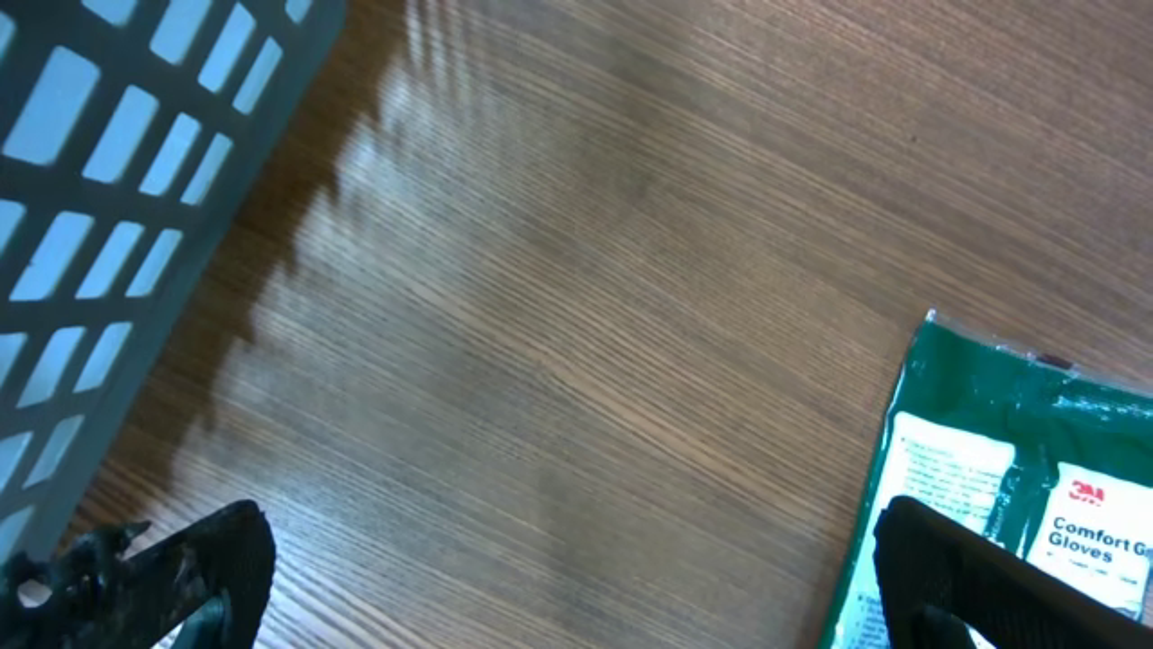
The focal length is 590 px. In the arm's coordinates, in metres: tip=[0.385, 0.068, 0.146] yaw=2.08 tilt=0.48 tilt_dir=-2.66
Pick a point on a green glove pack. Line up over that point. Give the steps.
Green glove pack: at (1015, 444)
Where the gripper would land: (570, 412)
Error right in the picture ≈ 0.192 m
Error up in the picture ≈ -0.011 m
Picture right, in the arm's axes = (cos(yaw), sin(yaw)) = (cos(2.08), sin(2.08)) = (-0.487, 0.873)
Picture up, in the arm's axes = (-sin(yaw), cos(yaw)) = (-0.873, -0.487)
Move = error right × picture right + error up × picture up = 0.192 × (-0.487, 0.873) + (-0.011) × (-0.873, -0.487) = (-0.084, 0.173) m
Target = tip + move = (0.385, 0.068) + (-0.084, 0.173) = (0.301, 0.241) m
Length of the move = √((-0.084)² + 0.173²) = 0.192 m
Lined up already (within 0.02 m)? 0.192 ≥ 0.02, so no
